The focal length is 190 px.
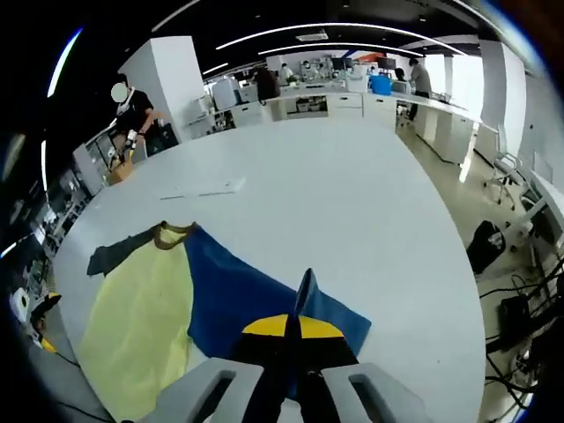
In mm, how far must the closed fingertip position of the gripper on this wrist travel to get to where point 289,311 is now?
90

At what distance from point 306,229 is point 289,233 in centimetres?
2.7

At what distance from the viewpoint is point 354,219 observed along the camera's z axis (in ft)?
0.97

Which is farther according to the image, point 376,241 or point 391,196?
point 391,196

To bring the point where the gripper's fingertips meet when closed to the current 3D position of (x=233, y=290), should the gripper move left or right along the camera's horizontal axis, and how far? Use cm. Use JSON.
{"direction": "left", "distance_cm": 8.7}

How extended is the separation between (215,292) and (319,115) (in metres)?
4.37

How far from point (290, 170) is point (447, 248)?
376 mm

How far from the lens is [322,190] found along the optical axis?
1.186ft

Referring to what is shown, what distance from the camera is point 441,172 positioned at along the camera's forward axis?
1.58 meters

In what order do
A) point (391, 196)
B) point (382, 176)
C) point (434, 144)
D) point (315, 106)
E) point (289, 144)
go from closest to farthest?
point (391, 196) → point (382, 176) → point (289, 144) → point (434, 144) → point (315, 106)

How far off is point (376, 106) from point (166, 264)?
2246mm

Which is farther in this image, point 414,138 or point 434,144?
point 414,138

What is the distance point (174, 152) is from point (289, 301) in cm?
109.5

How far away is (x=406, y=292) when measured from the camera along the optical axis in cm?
19.3

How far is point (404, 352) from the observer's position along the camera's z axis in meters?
0.14

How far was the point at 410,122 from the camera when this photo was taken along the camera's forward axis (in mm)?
2694

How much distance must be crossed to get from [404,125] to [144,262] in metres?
4.10

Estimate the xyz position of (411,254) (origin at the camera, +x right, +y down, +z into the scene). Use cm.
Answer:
(17.7, 3.7, 22.9)

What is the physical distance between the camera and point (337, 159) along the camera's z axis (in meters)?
0.45

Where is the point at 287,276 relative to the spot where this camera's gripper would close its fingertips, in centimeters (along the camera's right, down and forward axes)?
(-1.4, 0.8, 11.6)

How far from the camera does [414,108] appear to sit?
2391 mm

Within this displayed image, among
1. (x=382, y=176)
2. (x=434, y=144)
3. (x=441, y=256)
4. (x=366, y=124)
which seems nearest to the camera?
(x=441, y=256)

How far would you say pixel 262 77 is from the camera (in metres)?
1.59

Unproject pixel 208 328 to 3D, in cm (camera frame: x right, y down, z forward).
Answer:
(-10.5, 12.9, 20.1)

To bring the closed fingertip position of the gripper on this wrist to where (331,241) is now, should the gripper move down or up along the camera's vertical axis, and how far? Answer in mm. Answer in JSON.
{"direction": "up", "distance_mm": 37}

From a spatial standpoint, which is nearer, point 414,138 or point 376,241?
point 376,241

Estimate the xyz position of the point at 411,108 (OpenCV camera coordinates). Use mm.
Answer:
(2375, -2336, 2472)
